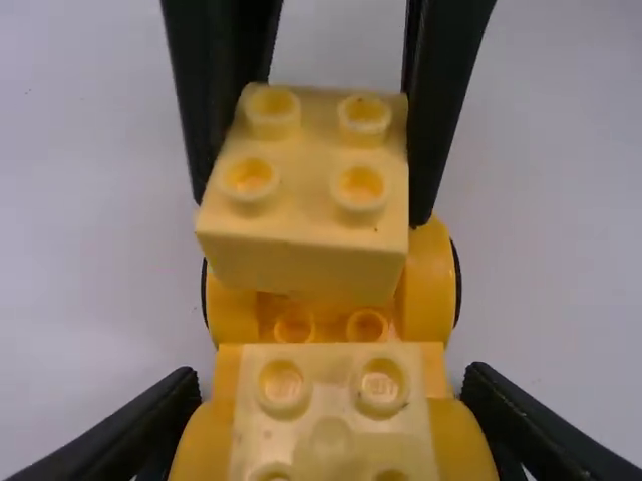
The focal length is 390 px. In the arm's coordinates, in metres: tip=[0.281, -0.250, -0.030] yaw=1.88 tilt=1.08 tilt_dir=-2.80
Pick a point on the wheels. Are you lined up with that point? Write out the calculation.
Wheels: at (432, 285)
Going straight down, the gripper lands at: (331, 386)
Offset right in the picture ≈ 0.022 m
Offset up in the picture ≈ 0.012 m
Picture right, in the arm's axes = (cos(yaw), sin(yaw)) = (cos(1.88), sin(1.88)) = (-0.304, 0.953)
Picture up, in the arm's axes = (-sin(yaw), cos(yaw)) = (-0.953, -0.304)
Move = offset right × picture right + offset up × picture up = 0.022 × (-0.304, 0.953) + 0.012 × (-0.953, -0.304) = (-0.018, 0.017) m
Target = tip + move = (0.281, -0.250) + (-0.018, 0.017) = (0.263, -0.233) m
Distance to move = √((-0.018)² + 0.017²) = 0.025 m
Lined up (within 0.02 m)? 0.025 ≥ 0.02, so no
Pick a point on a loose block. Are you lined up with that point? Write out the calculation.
Loose block: at (305, 219)
Going straight down, the gripper lands at: (331, 386)
Offset right in the picture ≈ -0.002 m
Offset up in the picture ≈ 0.011 m
Picture right, in the arm's axes = (cos(yaw), sin(yaw)) = (cos(1.88), sin(1.88)) = (-0.304, 0.953)
Picture up, in the arm's axes = (-sin(yaw), cos(yaw)) = (-0.953, -0.304)
Move = offset right × picture right + offset up × picture up = -0.002 × (-0.304, 0.953) + 0.011 × (-0.953, -0.304) = (-0.010, -0.005) m
Target = tip + move = (0.281, -0.250) + (-0.010, -0.005) = (0.271, -0.255) m
Distance to move = √((-0.010)² + (-0.005)²) = 0.011 m
Lined up (within 0.02 m)? 0.011 < 0.02, so yes
